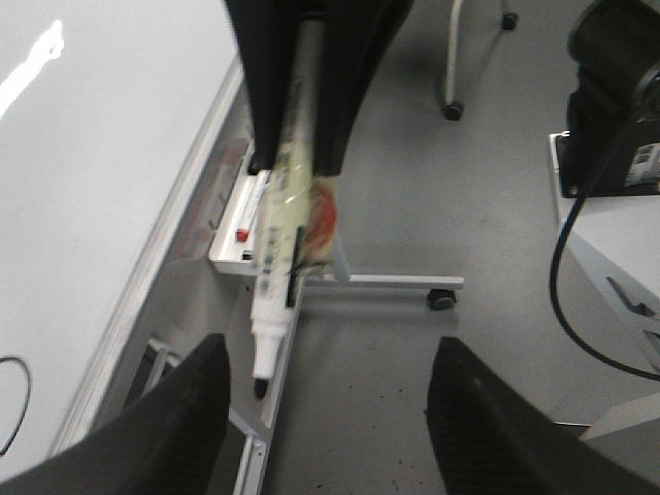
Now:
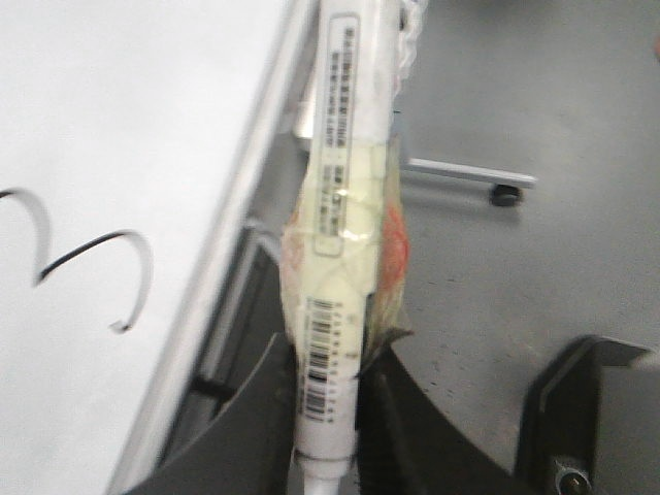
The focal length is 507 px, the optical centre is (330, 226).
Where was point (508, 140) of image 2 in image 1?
[438, 248]
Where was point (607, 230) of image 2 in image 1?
[542, 321]
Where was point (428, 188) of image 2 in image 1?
[371, 301]
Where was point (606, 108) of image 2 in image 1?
[519, 211]
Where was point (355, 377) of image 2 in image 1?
moved
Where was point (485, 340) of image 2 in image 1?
hidden
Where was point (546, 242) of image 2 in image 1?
[487, 340]
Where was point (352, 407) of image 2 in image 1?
moved
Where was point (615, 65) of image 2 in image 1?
[520, 173]
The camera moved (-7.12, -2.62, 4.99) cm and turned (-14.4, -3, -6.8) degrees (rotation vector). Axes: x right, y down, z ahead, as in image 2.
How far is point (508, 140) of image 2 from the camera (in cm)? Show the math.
In image 1: (438, 248)
Lens distortion: small
Corrected for the turn = (438, 248) rotated by (14.4, 3, 6.8) degrees = (473, 134)
Disparity in x = 473 - 508 = -35 px
Pixels from centre = 473 - 330 = 143 px
Depth = (focal length · move right - pixels from centre · move ahead) / disparity = (507 · (-7.12) - 143 · 4.99) / (-35) = (-3609.84 - 713.57) / (-35) = -4323.41 / (-35) = 123.5 cm
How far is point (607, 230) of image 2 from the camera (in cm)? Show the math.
In image 1: (542, 321)
Lens distortion: small
Corrected for the turn = (542, 321) rotated by (14.4, 3, 6.8) degrees = (564, 219)
Disparity in x = 564 - 607 = -43 px
Pixels from centre = 564 - 330 = 234 px
Depth = (focal length · move right - pixels from centre · move ahead) / disparity = (507 · (-7.12) - 234 · 4.99) / (-43) = (-3609.84 - 1167.66) / (-43) = -4777.5 / (-43) = 111.1 cm
